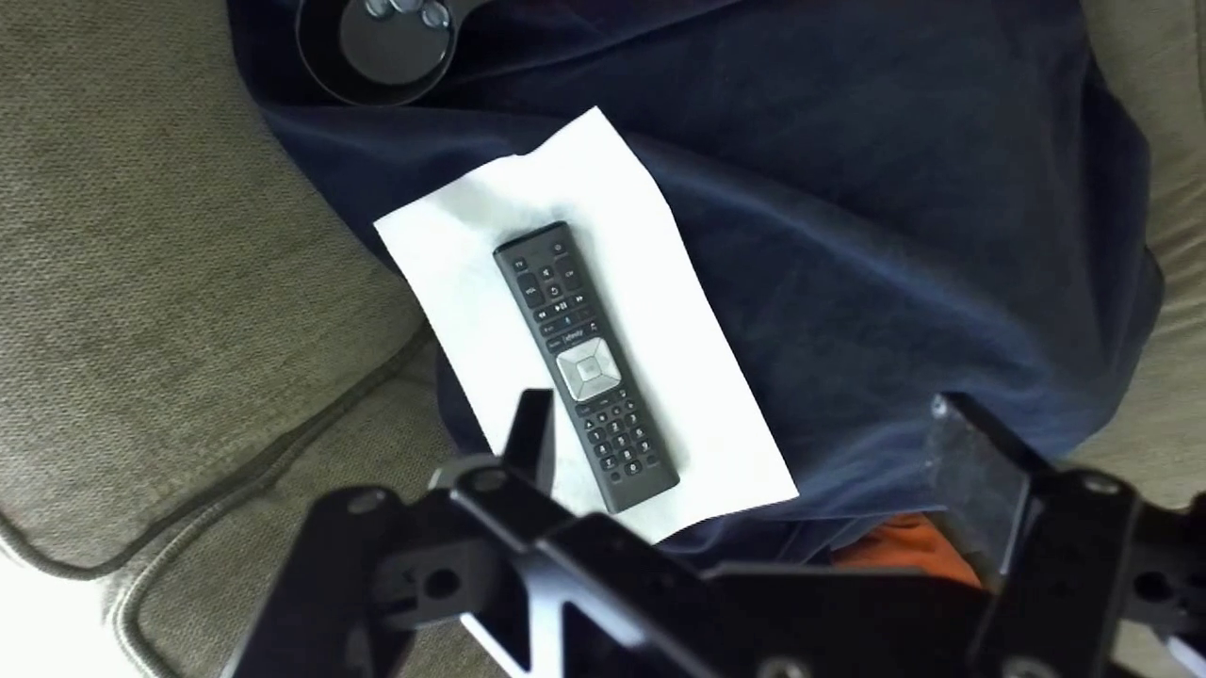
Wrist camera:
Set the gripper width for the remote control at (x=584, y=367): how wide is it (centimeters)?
4.7

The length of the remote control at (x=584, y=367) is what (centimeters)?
19.0

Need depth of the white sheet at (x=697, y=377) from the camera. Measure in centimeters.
44.8

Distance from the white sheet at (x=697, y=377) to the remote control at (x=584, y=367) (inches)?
2.9

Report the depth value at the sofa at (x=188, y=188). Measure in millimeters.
383

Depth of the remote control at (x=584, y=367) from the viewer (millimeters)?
442

